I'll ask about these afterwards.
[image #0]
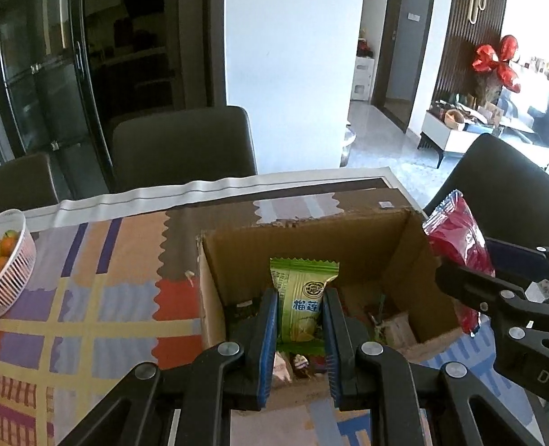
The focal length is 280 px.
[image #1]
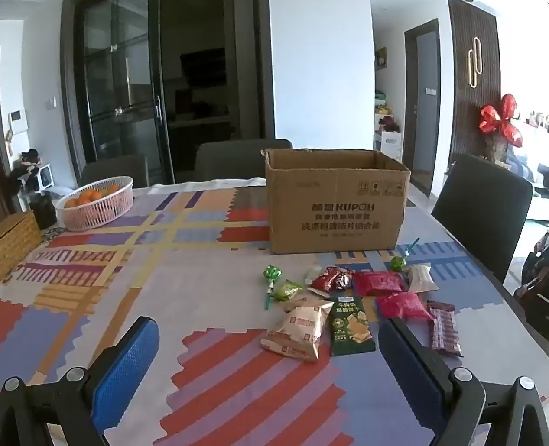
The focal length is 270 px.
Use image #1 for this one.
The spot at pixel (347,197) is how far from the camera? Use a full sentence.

Looking through the camera, the spot at pixel (347,197) is about 39.6 cm away.

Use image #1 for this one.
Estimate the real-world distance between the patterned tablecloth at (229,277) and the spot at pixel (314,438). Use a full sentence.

The patterned tablecloth at (229,277) and the spot at pixel (314,438) sit about 26.5 cm from each other.

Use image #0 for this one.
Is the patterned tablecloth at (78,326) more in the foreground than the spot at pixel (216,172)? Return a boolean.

True

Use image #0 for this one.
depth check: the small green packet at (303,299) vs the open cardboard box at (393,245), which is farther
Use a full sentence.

Looking at the small green packet at (303,299) and the open cardboard box at (393,245), the one further back is the open cardboard box.

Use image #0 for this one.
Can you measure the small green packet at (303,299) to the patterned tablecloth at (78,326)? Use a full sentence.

The distance of the small green packet at (303,299) from the patterned tablecloth at (78,326) is about 39.0 cm.

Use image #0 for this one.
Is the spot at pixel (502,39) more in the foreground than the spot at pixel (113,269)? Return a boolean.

False

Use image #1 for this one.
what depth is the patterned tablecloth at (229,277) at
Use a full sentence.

From the look of it, the patterned tablecloth at (229,277) is 39.4 cm from the camera.

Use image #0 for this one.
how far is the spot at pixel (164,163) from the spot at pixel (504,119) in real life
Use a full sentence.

The actual distance between the spot at pixel (504,119) and the spot at pixel (164,163) is close to 313.7 cm.

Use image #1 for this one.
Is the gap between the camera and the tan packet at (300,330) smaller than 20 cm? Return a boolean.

False

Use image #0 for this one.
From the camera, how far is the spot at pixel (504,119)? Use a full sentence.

The spot at pixel (504,119) has a depth from the camera of 200.7 cm.

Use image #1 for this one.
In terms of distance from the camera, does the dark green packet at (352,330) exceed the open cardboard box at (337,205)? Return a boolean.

False

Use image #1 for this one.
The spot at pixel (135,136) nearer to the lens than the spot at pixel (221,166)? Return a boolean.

False

